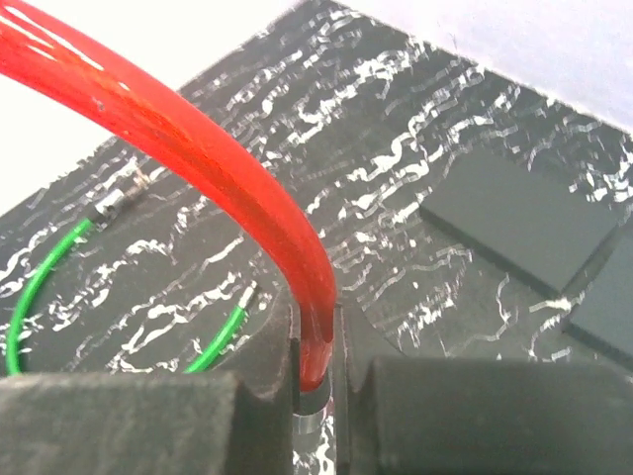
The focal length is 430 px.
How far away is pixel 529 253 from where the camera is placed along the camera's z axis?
387mm

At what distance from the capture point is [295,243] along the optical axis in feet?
0.327

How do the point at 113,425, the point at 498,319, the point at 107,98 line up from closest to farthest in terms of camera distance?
the point at 113,425 → the point at 107,98 → the point at 498,319

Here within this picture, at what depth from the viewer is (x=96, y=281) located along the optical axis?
54.6cm

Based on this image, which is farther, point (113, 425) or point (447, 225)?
point (447, 225)

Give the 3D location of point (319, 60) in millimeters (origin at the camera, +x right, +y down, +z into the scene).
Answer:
(6, -273, 665)

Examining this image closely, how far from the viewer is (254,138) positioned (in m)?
0.610

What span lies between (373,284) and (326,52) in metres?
0.413

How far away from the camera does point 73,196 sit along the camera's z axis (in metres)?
0.651

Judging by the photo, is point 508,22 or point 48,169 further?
point 48,169

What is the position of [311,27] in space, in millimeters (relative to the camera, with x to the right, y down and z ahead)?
(-9, -353, 722)

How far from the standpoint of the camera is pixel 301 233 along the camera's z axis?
3.93 inches

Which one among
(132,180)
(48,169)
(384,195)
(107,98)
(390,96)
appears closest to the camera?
(107,98)

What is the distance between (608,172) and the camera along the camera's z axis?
435 mm

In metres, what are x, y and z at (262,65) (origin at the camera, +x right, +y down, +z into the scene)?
(-0.087, -0.278, 0.699)

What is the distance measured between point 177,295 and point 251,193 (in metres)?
0.444

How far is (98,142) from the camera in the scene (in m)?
0.711

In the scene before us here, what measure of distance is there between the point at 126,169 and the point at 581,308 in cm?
61.0

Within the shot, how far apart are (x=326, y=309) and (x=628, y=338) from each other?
12.82 inches

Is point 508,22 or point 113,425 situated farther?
point 508,22

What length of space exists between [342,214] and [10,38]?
43.6cm

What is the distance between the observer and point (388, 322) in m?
0.414

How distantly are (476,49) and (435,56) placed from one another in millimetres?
59
